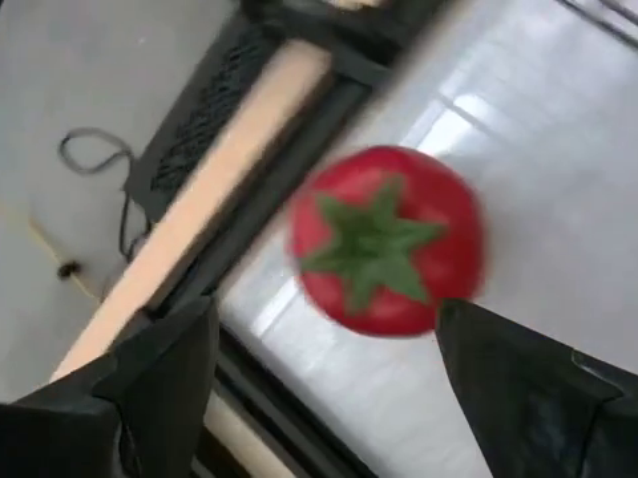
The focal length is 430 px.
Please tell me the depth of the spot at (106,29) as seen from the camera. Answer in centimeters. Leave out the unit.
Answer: 116.2
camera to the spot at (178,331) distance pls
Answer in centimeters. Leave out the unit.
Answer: 8.2
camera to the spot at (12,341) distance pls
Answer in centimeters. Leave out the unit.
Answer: 142.2
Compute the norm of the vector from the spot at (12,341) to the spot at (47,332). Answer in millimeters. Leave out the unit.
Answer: 183
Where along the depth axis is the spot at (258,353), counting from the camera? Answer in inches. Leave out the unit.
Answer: 8.6
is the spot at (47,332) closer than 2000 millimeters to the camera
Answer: yep
